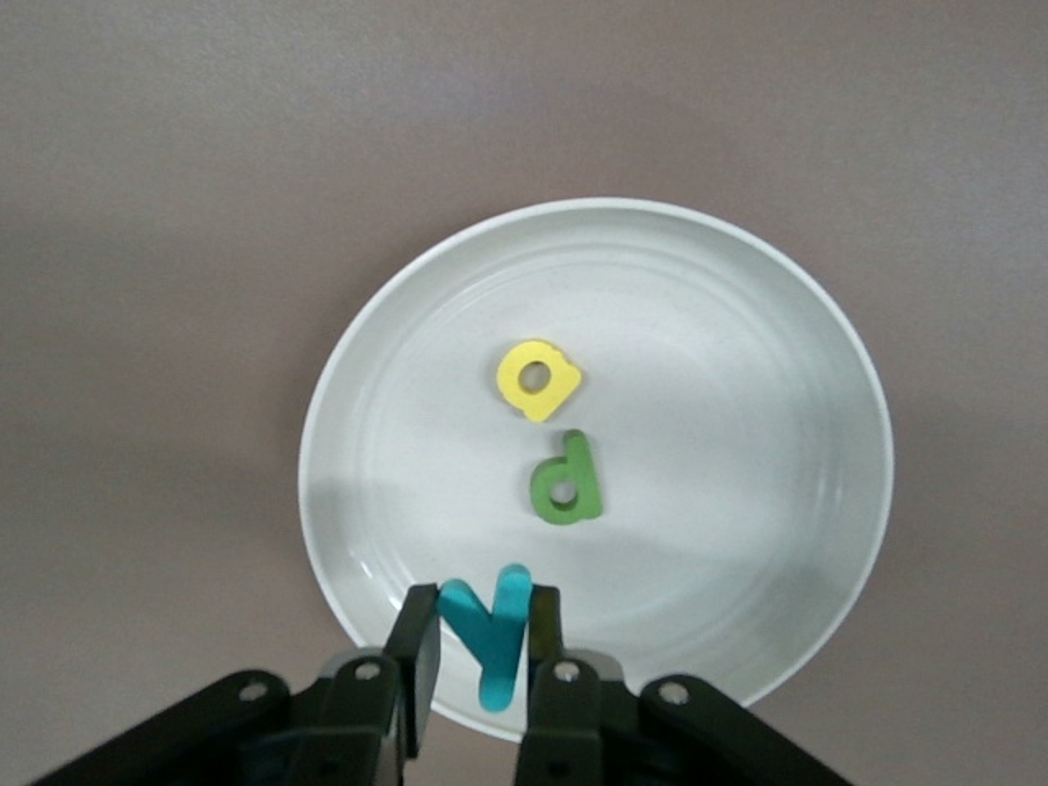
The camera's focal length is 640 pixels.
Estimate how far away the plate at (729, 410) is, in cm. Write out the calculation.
True size: about 19.2 cm
Edge pixels: (317, 391), (890, 487)
Size in pixels = sqrt((890 - 317)^2 + (487 - 391)^2) = 581 px
Distance = focal length * true size / size in pixels = 640 * 19.2 / 581 = 21.1 cm
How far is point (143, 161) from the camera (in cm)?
20.7
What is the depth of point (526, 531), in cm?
23.8
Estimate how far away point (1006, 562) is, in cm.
24.7
